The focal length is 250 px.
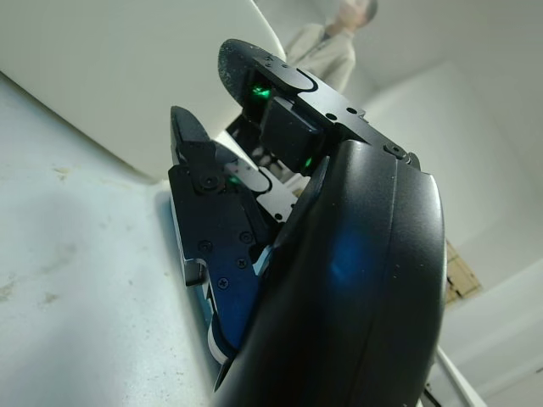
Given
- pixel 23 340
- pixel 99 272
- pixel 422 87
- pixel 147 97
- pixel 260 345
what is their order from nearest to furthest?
pixel 260 345 → pixel 23 340 → pixel 99 272 → pixel 147 97 → pixel 422 87

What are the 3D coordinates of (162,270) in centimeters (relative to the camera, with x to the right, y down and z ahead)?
(-7.3, 5.2, 18.5)

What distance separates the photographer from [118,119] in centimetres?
19.4

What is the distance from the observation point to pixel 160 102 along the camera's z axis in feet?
0.640

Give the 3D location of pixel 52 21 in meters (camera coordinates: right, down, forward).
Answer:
(-0.133, -0.113, 0.156)

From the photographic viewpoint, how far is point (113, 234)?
0.558 ft

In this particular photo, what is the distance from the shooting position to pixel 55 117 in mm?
191

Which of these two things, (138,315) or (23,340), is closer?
(23,340)

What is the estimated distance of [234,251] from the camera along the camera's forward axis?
2.94 inches

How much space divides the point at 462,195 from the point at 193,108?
13.065 feet

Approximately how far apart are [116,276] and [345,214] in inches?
5.87

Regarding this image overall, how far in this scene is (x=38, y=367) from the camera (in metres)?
0.099

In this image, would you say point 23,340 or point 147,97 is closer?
point 23,340

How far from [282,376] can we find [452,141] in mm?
4097

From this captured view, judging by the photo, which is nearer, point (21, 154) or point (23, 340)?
point (23, 340)

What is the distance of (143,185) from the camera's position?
0.747 ft

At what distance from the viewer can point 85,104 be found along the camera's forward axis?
185 millimetres

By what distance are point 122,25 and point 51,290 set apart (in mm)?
164

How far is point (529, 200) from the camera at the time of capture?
299.9cm

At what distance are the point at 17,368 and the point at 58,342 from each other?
0.018 m

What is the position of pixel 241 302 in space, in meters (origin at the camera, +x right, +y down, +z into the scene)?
(-0.006, 0.028, 0.068)

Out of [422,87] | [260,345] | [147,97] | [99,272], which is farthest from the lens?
[422,87]

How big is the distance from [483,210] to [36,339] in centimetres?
417.4
